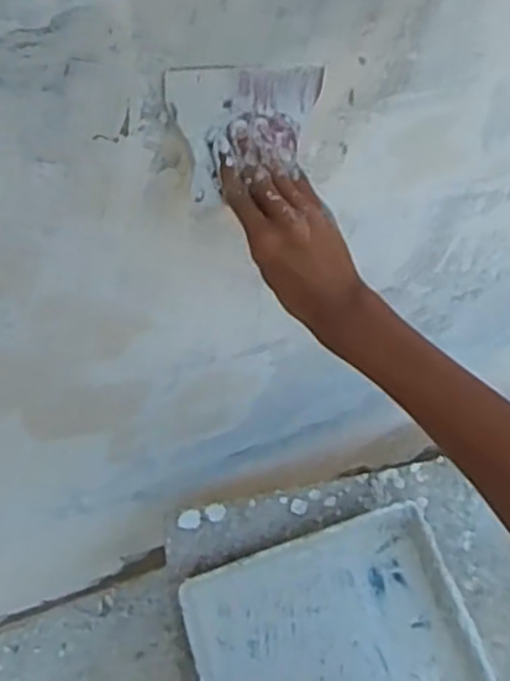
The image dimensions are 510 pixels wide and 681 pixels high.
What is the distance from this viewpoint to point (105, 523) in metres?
1.255

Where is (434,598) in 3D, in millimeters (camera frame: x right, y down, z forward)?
(253, 358, 1106)

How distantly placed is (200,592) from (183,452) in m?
0.186

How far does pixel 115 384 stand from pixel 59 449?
15.4 cm

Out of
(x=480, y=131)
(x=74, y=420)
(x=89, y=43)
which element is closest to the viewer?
(x=89, y=43)

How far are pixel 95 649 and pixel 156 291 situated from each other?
113.2cm

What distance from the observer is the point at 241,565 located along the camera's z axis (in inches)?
42.48

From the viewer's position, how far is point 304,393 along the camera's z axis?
3.543 feet

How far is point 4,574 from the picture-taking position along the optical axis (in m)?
1.314

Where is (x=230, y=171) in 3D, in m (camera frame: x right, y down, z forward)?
(-0.018, -0.123, 0.514)

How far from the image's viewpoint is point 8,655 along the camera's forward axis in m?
1.583

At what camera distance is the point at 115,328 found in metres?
0.744

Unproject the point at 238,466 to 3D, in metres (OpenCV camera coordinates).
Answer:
(-0.027, 0.198, 1.223)

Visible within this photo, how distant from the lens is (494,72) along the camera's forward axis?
0.601 m

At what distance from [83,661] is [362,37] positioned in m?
1.445

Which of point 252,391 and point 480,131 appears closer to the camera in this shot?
point 480,131

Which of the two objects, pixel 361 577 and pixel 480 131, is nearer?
pixel 480 131

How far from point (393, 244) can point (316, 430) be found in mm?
484

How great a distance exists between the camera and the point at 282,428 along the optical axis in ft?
3.735

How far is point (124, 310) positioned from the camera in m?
0.723

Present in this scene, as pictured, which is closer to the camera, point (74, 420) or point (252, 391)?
point (74, 420)

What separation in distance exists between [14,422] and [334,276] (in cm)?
48.2

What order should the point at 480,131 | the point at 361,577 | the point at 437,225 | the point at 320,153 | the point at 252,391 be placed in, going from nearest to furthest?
1. the point at 320,153
2. the point at 480,131
3. the point at 437,225
4. the point at 252,391
5. the point at 361,577
